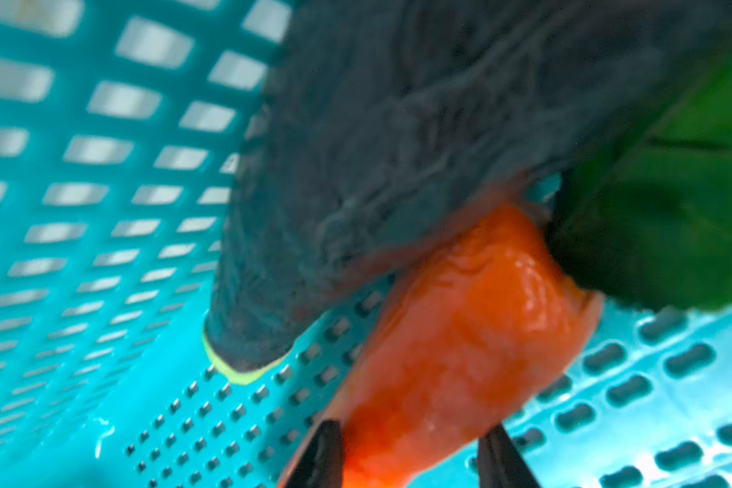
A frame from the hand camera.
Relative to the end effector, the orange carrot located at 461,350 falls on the right.
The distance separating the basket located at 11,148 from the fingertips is 3.5 inches.
